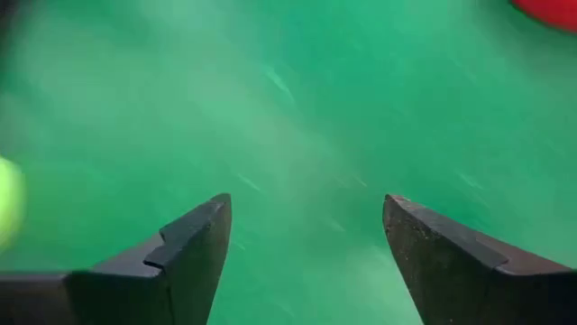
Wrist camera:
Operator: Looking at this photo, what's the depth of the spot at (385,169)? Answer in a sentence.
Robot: From the viewpoint of this photo, the spot at (385,169) is 0.178 metres away.
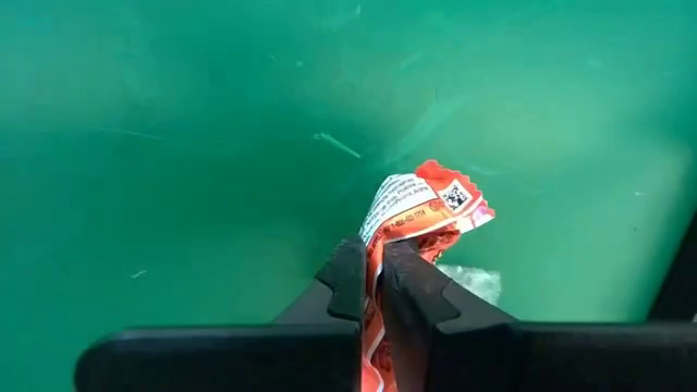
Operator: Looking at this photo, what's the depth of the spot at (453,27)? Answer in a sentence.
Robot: From the viewpoint of this photo, the spot at (453,27) is 0.114 metres away.
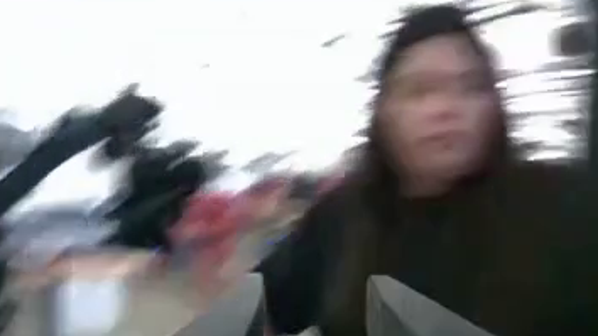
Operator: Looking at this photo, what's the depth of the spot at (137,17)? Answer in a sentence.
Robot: From the viewpoint of this photo, the spot at (137,17) is 2.595 metres away.
